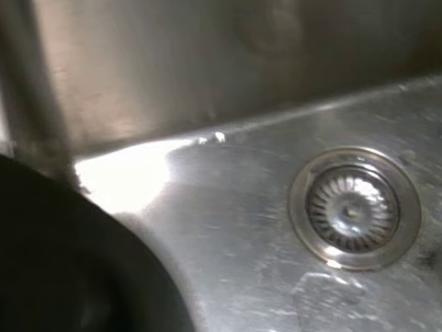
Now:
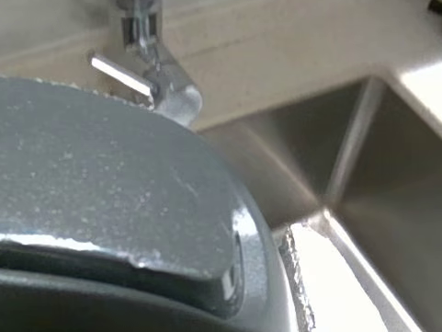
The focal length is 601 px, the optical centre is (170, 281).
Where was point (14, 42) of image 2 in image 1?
out of view
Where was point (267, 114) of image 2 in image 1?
out of view
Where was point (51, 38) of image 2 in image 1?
out of view
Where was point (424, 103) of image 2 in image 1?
out of view
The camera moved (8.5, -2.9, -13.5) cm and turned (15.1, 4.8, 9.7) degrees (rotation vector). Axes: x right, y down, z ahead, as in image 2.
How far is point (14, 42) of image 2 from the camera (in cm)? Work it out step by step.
Same point in image 1: out of view, so can't triangulate
Depth by eye ≈ 48.1 cm
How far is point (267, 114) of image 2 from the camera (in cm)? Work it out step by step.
Same point in image 1: out of view, so can't triangulate
Depth by eye ≈ 58.8 cm
